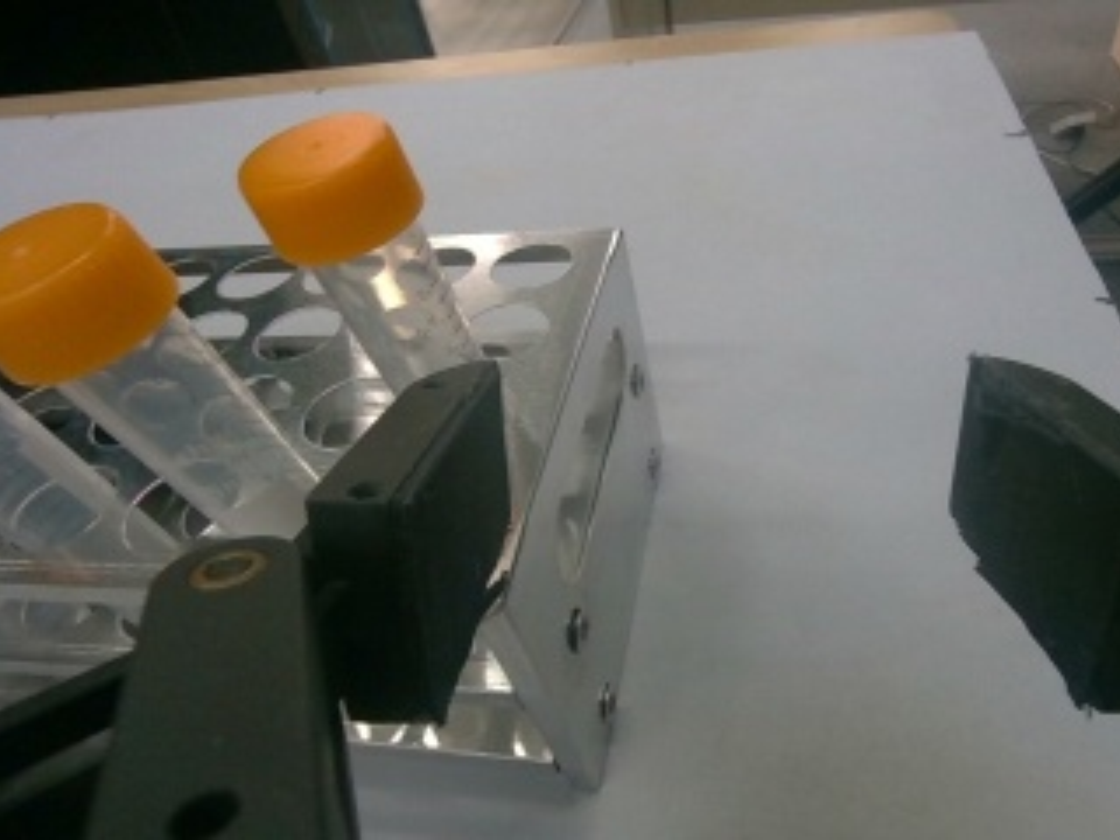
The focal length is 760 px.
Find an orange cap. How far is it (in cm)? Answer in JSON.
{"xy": [57, 292], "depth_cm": 8.2}
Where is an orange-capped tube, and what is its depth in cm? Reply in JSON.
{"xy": [330, 187], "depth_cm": 9.2}
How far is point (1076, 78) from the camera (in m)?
1.830
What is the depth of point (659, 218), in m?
0.320
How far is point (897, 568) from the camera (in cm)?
18.8
